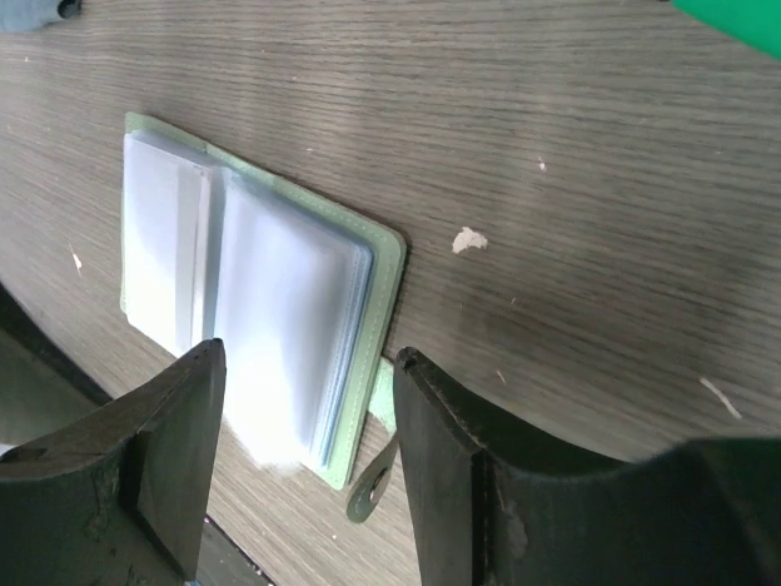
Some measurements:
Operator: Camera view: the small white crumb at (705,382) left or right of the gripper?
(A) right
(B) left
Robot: (A) right
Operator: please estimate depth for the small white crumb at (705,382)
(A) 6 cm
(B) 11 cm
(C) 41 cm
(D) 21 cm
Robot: (B) 11 cm
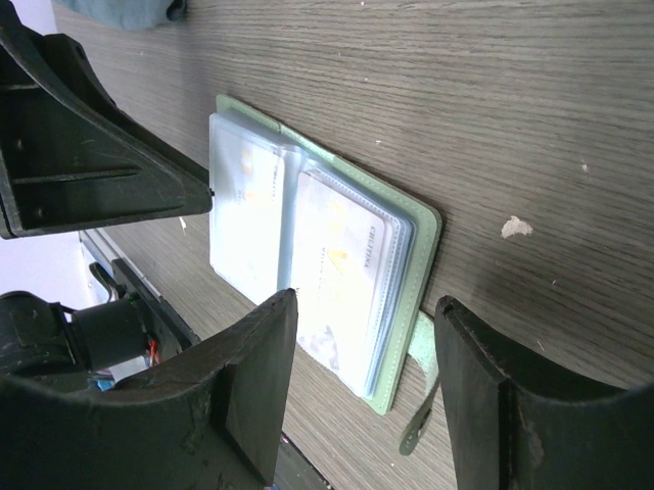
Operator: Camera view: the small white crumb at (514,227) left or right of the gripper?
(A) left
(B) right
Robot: (B) right
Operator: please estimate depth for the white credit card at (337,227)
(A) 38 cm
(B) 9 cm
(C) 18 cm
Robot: (C) 18 cm
